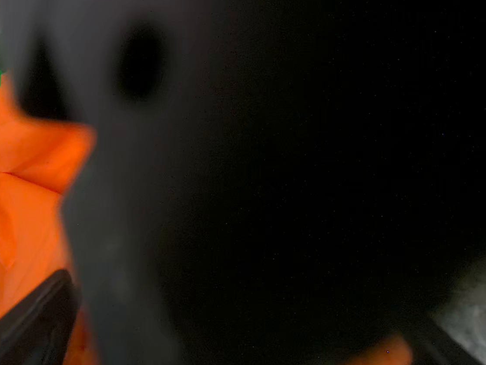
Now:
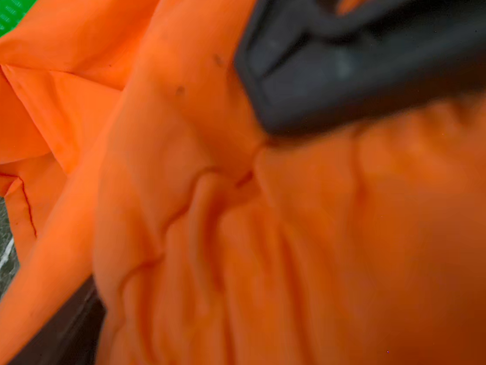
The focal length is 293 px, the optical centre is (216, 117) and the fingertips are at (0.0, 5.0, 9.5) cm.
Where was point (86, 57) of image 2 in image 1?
[25, 160]
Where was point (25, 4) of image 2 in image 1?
out of view
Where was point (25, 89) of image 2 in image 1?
out of view
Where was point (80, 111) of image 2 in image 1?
[17, 209]
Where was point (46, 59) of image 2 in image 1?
out of view
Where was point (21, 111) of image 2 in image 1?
out of view
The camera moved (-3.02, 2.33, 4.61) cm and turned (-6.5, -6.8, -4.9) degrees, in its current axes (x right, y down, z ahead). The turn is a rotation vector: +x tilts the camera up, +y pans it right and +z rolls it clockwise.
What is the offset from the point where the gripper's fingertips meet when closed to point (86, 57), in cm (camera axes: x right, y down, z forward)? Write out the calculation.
Match in image 1: (25, 160)
Lens distortion: small, but non-square pixels can throw off triangulation
Depth ≈ 17.2 cm
Right of the camera ≈ -7.6 cm
Down from the camera ≈ -3.3 cm
Offset = (right, down, depth) − fingertips = (-7.6, -3.3, 17.2) − (0.0, 5.0, 9.5) = (-7.6, -8.3, 7.7) cm
Would the fingertips close on that exact spot? no
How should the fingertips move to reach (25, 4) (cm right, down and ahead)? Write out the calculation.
Match in image 1: out of view, so can't triangulate
Depth ≈ 22.4 cm
Right of the camera ≈ -14.6 cm
Down from the camera ≈ -8.2 cm
Offset = (right, down, depth) − fingertips = (-14.6, -8.2, 22.4) − (0.0, 5.0, 9.5) = (-14.6, -13.2, 12.9) cm
Would the fingertips close on that exact spot? no
